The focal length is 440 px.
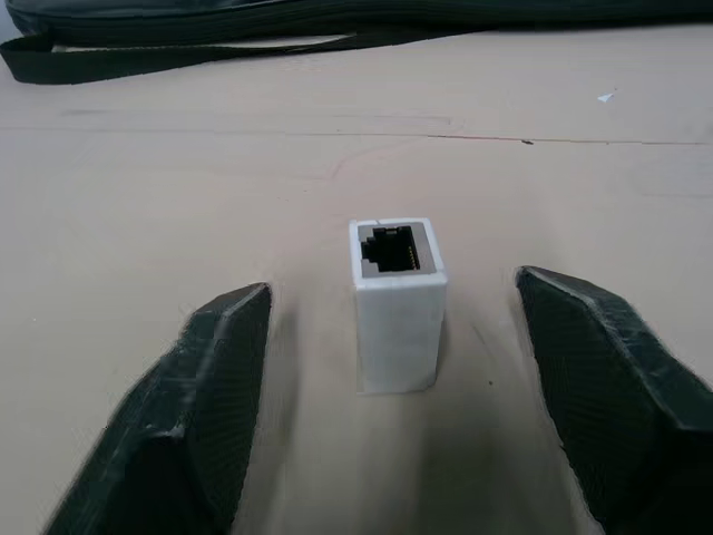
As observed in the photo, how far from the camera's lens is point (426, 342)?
0.086 meters

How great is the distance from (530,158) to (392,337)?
0.405 ft

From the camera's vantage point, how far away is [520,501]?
78 mm

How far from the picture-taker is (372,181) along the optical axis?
0.543ft

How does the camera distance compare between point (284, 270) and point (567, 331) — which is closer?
point (567, 331)

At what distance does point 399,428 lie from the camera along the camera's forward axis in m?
0.090

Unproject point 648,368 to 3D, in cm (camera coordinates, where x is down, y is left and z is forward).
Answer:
(1.4, -4.1, 6.0)

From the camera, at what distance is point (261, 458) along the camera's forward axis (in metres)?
0.085

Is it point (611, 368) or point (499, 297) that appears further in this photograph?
point (499, 297)

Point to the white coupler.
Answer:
(398,301)

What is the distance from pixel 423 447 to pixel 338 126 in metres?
0.154

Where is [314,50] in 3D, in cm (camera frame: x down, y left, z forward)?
(-14.4, 2.7, 28.7)

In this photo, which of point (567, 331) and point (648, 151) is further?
point (648, 151)

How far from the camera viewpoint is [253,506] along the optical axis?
0.079 m

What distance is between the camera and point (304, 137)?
0.641 ft

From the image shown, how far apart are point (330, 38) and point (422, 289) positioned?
260 millimetres

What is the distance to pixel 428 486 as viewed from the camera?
0.268ft
